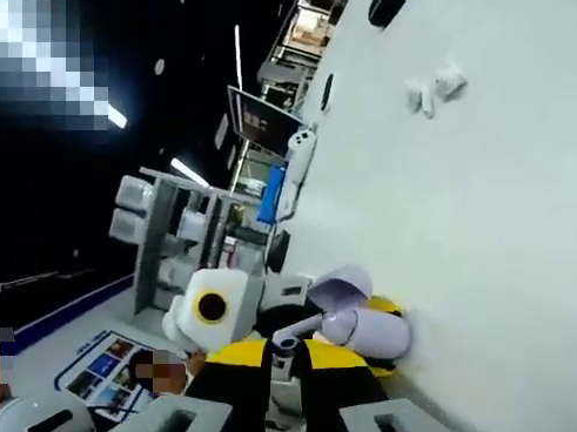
The 3D distance between the surface at [294, 228] and the lilac earbud case at pixel [363, 325] comes to 17.0 inches.
The distance from the camera to the lilac earbud case at pixel [363, 325] is 3.8 inches.
The estimated distance from the surface at [348, 83] to the surface at [109, 284] is 126.9 inches.
The distance of the surface at [366, 109] from the surface at [256, 134] is about 24.4 inches.
From the look of it, the surface at [294, 228] is 20.8 inches from the camera.
